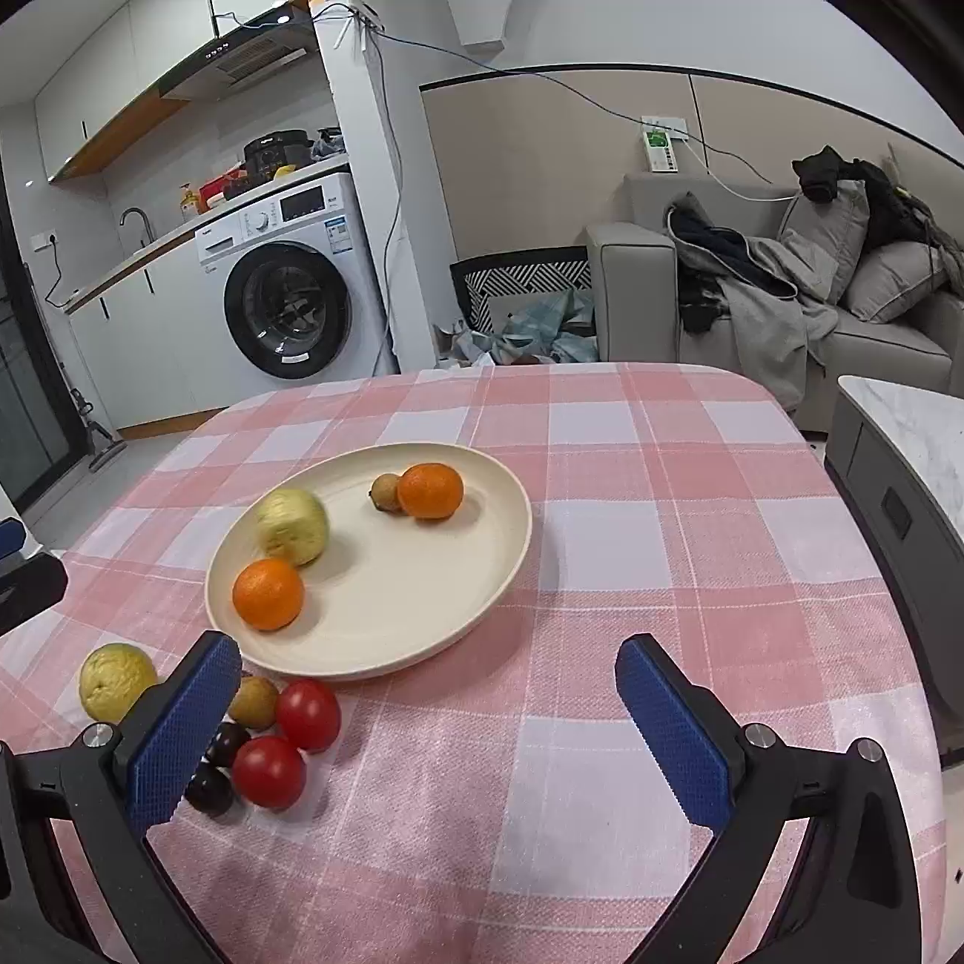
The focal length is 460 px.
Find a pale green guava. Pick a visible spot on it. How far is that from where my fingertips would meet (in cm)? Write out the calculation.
Where the fingertips would meet: at (431, 637), depth ≈ 12.9 cm
Pale green guava: at (291, 525), depth ≈ 26.1 cm
Forward = object depth - fingertip depth = 26.1 - 12.9 = 13.2 cm
Right of the fingertips ≈ -8.2 cm
Down from the fingertips ≈ -2.9 cm
Total distance = √(forward² + right² + down²) = √(13.2² + (-8.2)² + (-2.9)²) = 15.8 cm
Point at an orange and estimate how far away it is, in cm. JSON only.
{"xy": [267, 594], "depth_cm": 22.5}
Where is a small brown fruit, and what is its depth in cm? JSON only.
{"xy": [384, 492], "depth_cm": 29.5}
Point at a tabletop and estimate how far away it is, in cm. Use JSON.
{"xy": [667, 475], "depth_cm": 28.0}
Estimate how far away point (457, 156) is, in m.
1.357
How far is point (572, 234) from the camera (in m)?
1.447
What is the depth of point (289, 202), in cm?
110.4
